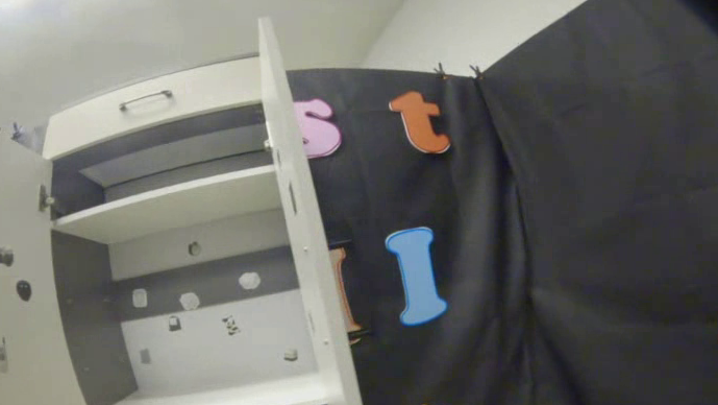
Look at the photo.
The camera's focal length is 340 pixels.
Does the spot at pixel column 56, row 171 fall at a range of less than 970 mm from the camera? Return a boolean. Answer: true
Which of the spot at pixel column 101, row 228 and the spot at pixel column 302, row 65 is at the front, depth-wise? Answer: I'd say the spot at pixel column 101, row 228.
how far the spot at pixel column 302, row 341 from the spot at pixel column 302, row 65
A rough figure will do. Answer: It's about 2474 mm.
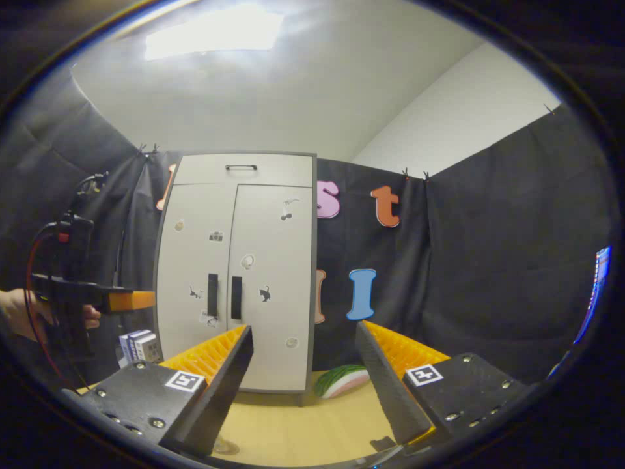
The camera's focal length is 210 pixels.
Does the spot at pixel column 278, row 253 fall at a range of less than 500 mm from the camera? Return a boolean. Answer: false
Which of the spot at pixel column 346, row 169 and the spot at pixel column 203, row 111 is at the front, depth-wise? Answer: I'd say the spot at pixel column 346, row 169.
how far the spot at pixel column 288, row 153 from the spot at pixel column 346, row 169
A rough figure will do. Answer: It's about 555 mm.
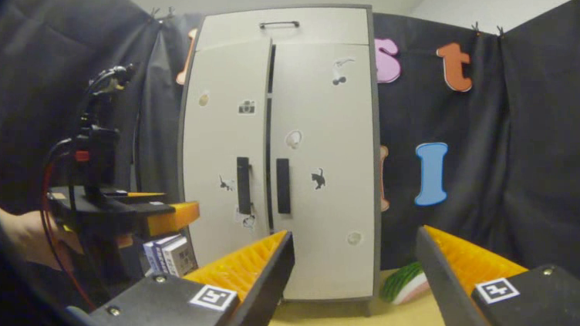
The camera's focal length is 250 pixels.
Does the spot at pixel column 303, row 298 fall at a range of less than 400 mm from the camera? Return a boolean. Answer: false
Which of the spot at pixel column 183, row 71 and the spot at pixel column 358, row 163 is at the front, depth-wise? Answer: I'd say the spot at pixel column 358, row 163.
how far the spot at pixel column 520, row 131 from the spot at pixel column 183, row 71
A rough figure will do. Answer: It's about 1566 mm.
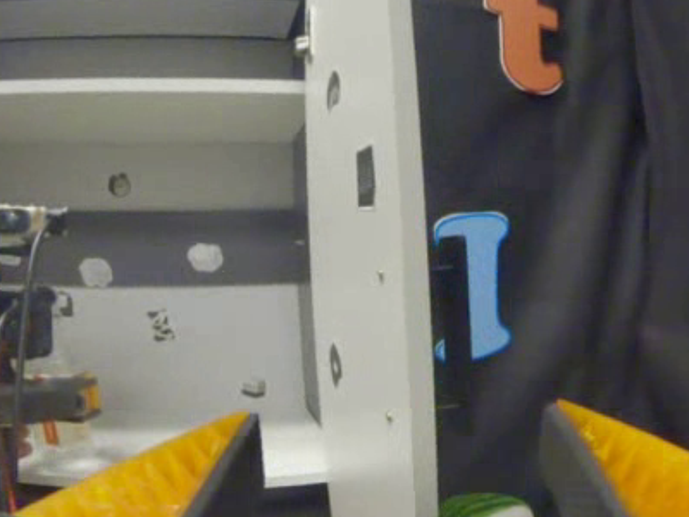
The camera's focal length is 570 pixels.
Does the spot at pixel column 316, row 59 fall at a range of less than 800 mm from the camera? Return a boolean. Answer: true
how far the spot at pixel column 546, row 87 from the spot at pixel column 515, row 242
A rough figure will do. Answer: It's about 368 mm.
